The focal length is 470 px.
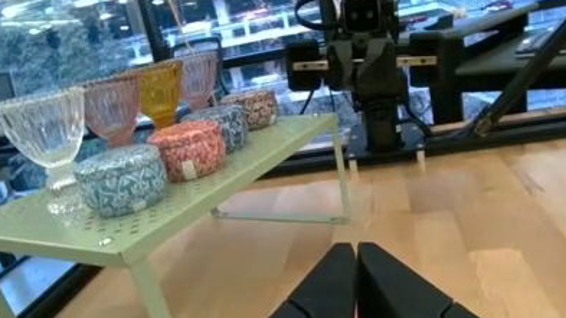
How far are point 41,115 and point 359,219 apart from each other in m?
0.366

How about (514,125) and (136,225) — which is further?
(514,125)

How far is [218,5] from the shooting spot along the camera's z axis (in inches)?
136.69

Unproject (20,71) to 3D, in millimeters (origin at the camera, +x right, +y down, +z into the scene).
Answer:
(-2022, -674, 3729)

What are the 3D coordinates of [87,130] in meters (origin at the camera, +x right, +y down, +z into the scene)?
(-0.186, -0.027, 0.456)

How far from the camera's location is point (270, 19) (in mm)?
3458

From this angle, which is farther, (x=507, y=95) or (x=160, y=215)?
(x=507, y=95)

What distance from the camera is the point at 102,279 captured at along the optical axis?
22.17 inches

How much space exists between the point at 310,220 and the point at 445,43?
0.273 m

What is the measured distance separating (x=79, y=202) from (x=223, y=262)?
19.7 cm

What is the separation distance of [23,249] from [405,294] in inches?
13.18

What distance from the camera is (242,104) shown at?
51.2cm

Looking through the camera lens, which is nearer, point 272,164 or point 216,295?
point 272,164

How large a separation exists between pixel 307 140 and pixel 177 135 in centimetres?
14.4

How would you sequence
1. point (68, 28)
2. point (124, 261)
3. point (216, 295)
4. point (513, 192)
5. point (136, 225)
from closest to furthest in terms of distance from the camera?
1. point (124, 261)
2. point (136, 225)
3. point (216, 295)
4. point (513, 192)
5. point (68, 28)

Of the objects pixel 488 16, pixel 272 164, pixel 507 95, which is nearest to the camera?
pixel 272 164

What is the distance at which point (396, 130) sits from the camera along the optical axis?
2.451 ft

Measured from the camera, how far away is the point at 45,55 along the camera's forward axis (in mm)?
3669

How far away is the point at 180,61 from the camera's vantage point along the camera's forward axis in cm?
51.4

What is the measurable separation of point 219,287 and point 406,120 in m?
0.421

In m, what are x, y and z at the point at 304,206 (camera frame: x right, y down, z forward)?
(0.031, 0.067, 0.653)

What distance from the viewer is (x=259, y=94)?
51.9 centimetres

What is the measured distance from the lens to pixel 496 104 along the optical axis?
2.329ft
